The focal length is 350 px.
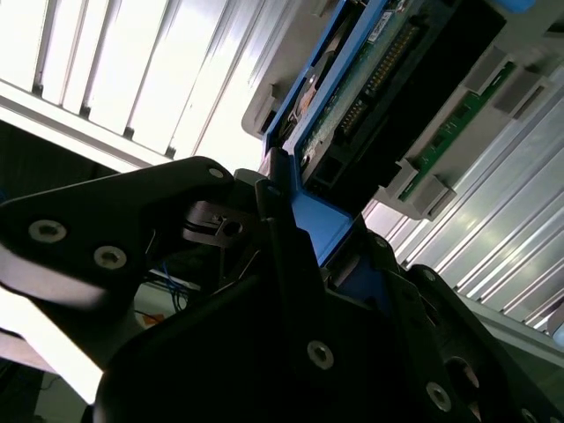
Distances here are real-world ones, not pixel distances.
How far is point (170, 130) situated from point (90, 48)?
88mm

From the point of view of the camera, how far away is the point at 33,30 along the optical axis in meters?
0.272

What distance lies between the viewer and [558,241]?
380 mm

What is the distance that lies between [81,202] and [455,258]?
15.68 inches

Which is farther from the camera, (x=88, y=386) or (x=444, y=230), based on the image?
(x=444, y=230)

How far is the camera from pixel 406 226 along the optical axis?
0.368 meters

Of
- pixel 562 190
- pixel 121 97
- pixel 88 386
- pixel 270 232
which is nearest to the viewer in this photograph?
pixel 88 386

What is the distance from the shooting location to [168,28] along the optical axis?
0.894 ft

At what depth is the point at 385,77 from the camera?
110 mm

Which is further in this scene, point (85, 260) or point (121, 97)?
point (121, 97)

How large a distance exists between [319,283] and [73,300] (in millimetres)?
51

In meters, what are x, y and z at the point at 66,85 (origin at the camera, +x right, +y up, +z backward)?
(-0.183, 0.105, -0.294)

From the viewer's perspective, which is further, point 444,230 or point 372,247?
point 444,230

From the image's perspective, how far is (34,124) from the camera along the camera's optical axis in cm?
30.6

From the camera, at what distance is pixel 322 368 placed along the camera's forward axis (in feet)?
0.206

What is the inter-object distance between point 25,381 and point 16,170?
108.8 cm

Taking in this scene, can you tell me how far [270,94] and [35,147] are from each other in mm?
1212

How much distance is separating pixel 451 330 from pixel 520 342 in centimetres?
47.4

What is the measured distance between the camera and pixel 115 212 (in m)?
0.079

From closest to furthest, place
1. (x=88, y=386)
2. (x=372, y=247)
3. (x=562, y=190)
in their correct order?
(x=88, y=386), (x=372, y=247), (x=562, y=190)

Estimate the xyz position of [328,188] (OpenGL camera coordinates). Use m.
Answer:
(0.017, 0.008, -0.127)

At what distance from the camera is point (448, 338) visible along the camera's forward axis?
0.326 feet

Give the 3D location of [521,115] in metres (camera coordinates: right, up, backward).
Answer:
(0.195, 0.077, -0.280)
